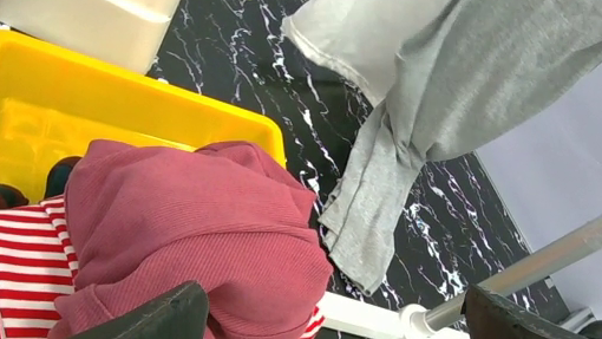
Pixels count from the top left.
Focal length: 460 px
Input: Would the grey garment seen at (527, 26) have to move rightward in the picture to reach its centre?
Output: No.
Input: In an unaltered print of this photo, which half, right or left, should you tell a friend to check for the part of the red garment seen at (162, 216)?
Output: Left.
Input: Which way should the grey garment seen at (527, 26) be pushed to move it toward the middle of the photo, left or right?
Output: Left.
